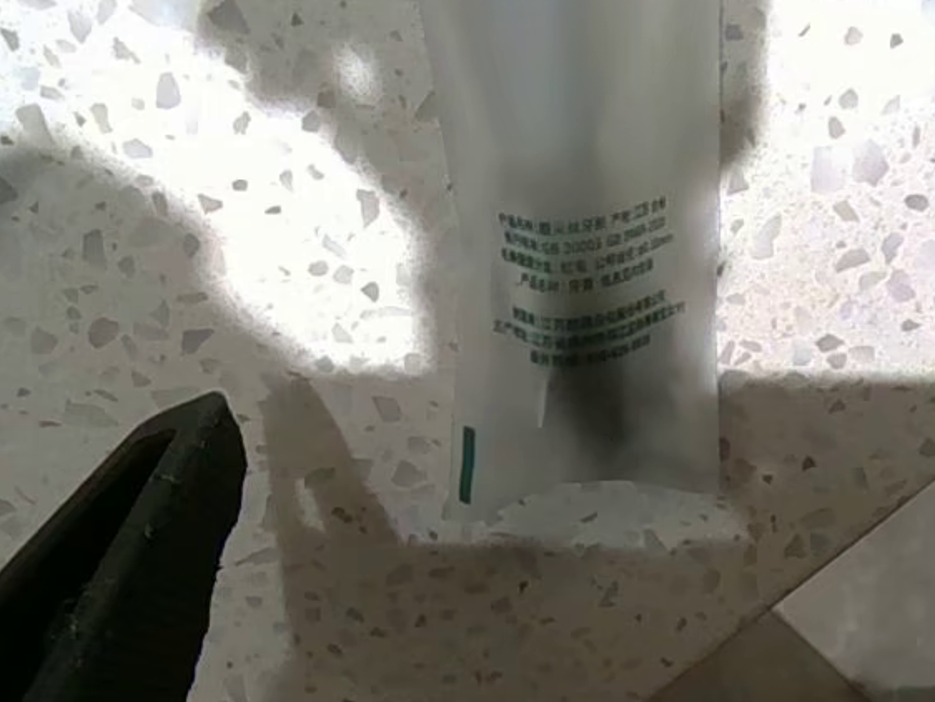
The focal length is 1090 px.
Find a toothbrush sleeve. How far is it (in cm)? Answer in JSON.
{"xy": [578, 217], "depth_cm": 11.6}
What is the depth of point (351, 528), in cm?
15.6
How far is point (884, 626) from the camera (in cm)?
124.3
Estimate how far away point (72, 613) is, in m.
0.09
